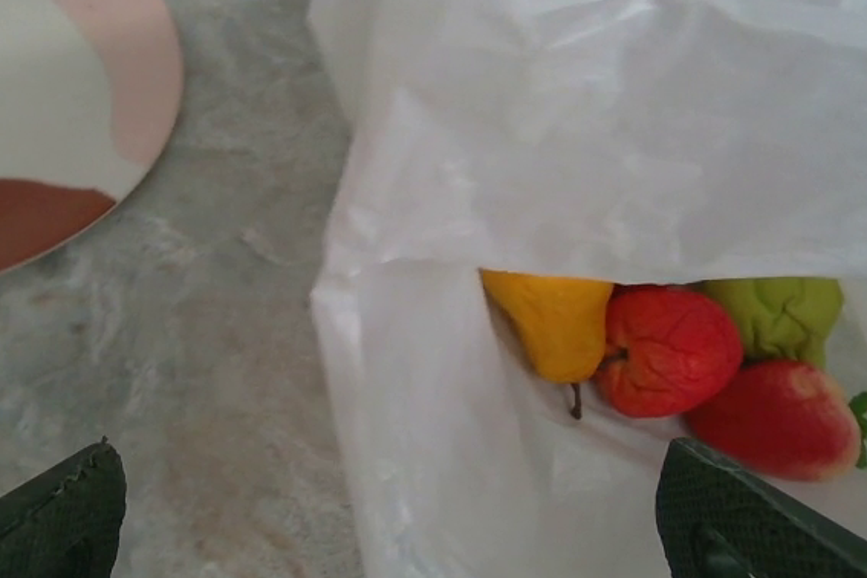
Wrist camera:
Question: Sharing only one half of the picture, left or right, which half would mostly show the green fruit seen at 776,314?
(A) left
(B) right
Answer: (B) right

Question: If I drag the green fruit seen at 776,314 straight toward the yellow pear, which way does it move in the image, right or left?
(A) right
(B) left
Answer: (B) left

Question: Suppose someone pokes the wrinkled red apple so it slides left in the picture; does it go toward the centre or away from the centre of the frame?
(A) toward the centre
(B) away from the centre
Answer: (A) toward the centre

